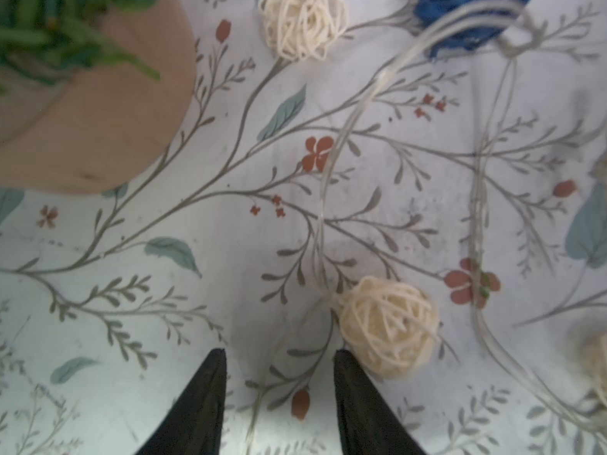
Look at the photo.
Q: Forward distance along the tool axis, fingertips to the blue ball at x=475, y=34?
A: 5.7 cm
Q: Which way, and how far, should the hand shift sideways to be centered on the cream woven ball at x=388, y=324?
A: right 3.3 cm
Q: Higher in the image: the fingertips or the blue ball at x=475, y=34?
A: the blue ball at x=475, y=34
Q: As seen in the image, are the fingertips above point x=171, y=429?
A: yes
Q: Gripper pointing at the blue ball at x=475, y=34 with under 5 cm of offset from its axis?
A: no
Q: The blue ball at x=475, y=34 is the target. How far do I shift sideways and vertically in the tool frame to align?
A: right 7.4 cm, up 10.2 cm
